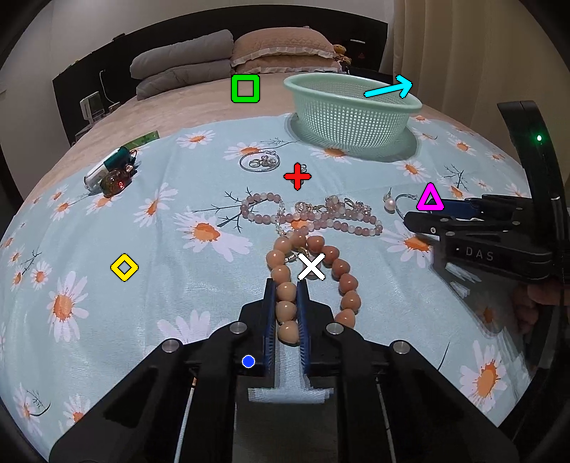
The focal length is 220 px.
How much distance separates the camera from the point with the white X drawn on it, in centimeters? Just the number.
13.7

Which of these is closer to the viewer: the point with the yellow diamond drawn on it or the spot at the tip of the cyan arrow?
point with the yellow diamond drawn on it

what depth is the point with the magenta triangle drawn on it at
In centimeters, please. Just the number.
20.5

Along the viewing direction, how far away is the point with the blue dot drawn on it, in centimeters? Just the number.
6.2

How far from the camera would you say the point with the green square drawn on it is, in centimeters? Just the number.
60.1

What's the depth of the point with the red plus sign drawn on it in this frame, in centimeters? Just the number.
21.7

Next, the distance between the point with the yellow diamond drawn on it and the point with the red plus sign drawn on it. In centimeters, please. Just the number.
17.9

